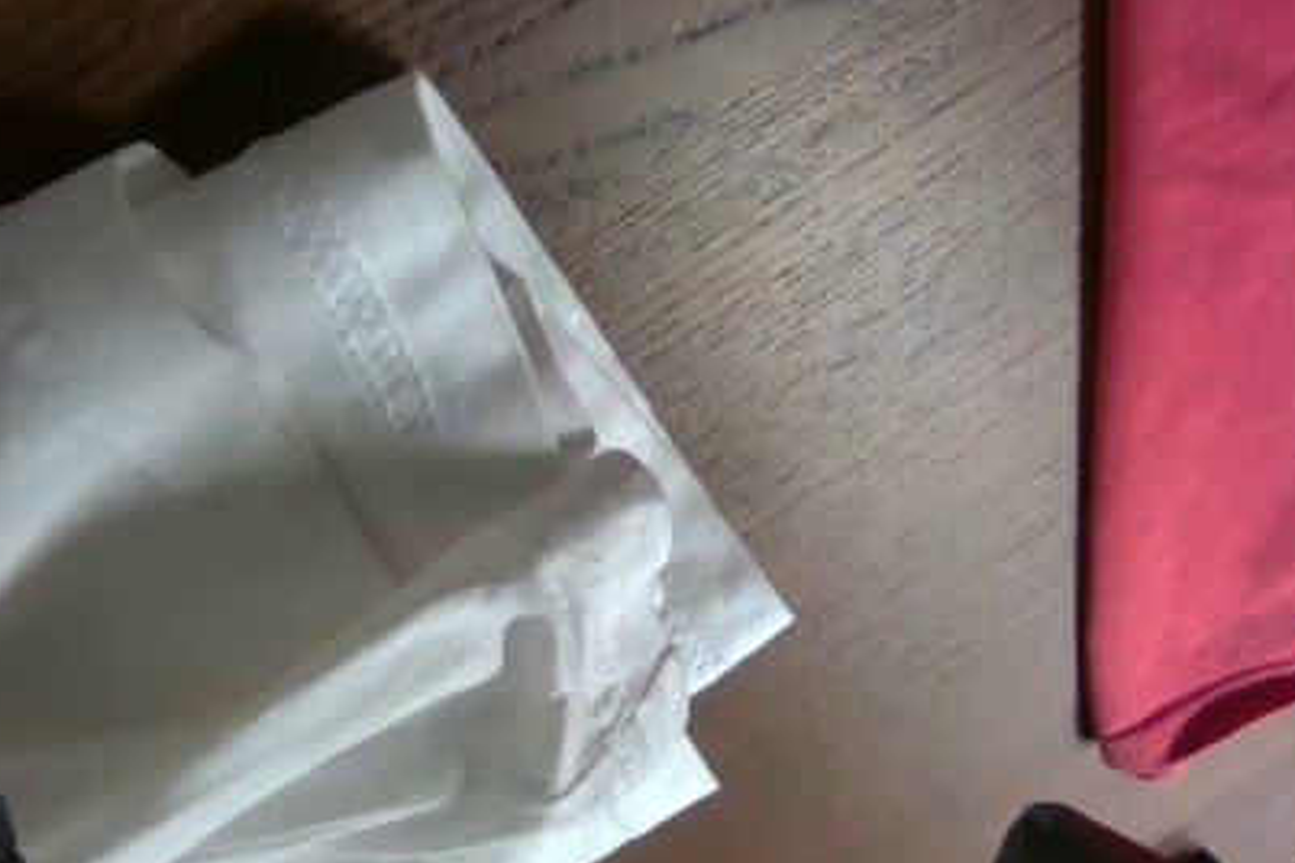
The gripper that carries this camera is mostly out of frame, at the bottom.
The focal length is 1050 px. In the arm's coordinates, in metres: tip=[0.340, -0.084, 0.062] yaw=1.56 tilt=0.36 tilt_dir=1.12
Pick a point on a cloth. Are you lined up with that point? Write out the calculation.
Cloth: pixel (205, 541)
Going straight down, the gripper lands at: (378, 521)
Gap right in the picture ≈ -0.022 m
Gap up in the picture ≈ -0.002 m
Picture right, in the arm's axes = (cos(yaw), sin(yaw)) = (cos(1.56), sin(1.56)) = (0.011, 1.000)
Picture up, in the arm's axes = (-sin(yaw), cos(yaw)) = (-1.000, 0.011)
Move = gap right × picture right + gap up × picture up = -0.022 × (0.011, 1.000) + (-0.002) × (-1.000, 0.011) = (0.002, -0.022) m
New position = tip + move = (0.340, -0.084) + (0.002, -0.022) = (0.342, -0.106) m
Length of the move = √(0.002² + (-0.022)²) = 0.022 m
Lined up (within 0.02 m)? 0.022 ≥ 0.02, so no
